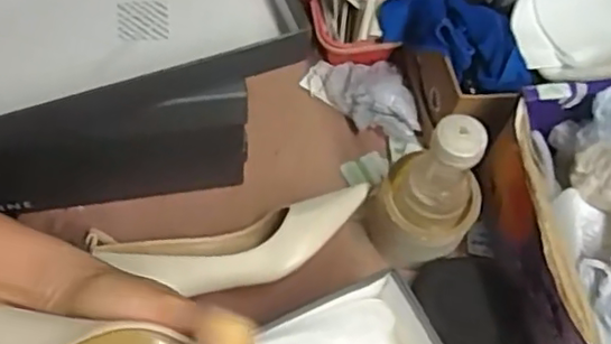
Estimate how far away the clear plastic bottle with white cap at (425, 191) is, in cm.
60.8
